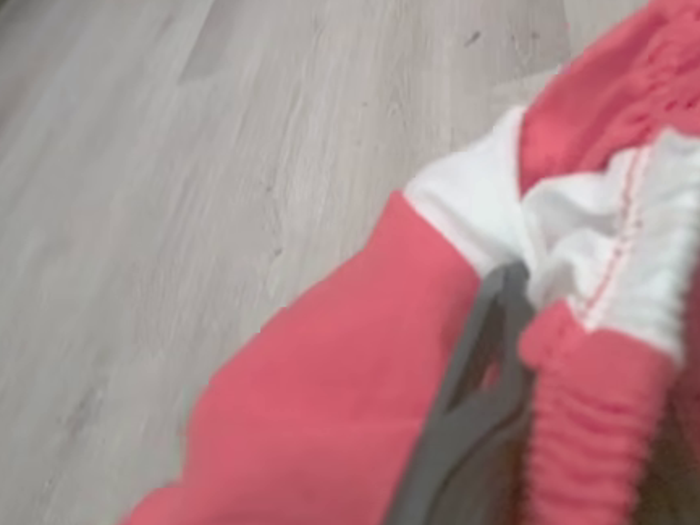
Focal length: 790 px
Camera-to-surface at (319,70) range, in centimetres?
roughly 134 centimetres
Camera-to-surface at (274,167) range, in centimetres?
roughly 121 centimetres
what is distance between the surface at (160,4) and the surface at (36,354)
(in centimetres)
roughly 97 centimetres
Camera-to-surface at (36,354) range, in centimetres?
roughly 118 centimetres
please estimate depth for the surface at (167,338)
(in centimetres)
roughly 107 centimetres
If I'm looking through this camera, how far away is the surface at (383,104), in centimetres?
roughly 119 centimetres
